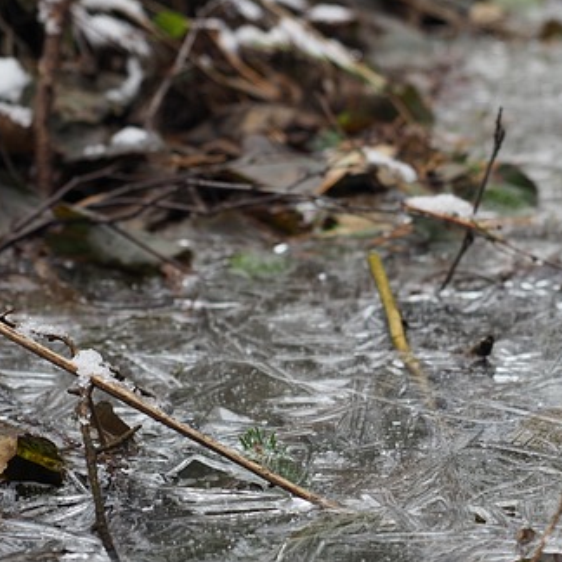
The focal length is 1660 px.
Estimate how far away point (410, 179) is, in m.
1.180
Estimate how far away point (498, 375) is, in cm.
93.7
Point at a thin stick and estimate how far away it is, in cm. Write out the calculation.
Location: (479, 195)
Opposite edges: (441, 292), (503, 110)
Apparent size = sqrt((503 - 441)**2 + (292 - 110)**2) = 192 px
Actual size ~ 11.6 cm
Distance = focal length * actual size / apparent size = 1660 * 11.6 / 192 = 100.3 cm
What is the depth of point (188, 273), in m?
1.072
